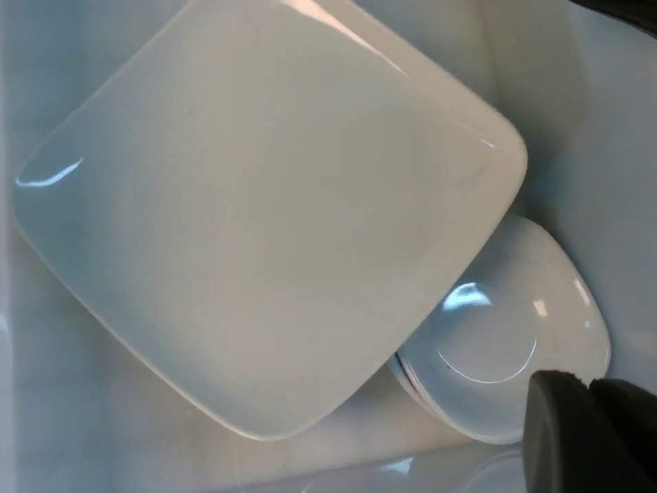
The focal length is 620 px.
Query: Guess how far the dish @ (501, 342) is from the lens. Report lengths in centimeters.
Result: 39.5 centimeters
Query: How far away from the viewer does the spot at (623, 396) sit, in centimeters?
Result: 10.0 centimeters
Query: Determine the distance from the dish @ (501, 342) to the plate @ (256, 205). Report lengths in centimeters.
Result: 18.2 centimeters
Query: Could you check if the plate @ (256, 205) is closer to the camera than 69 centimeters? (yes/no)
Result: yes
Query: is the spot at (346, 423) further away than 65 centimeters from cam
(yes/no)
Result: no
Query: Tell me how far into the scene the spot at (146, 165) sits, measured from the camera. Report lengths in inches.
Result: 15.6 inches
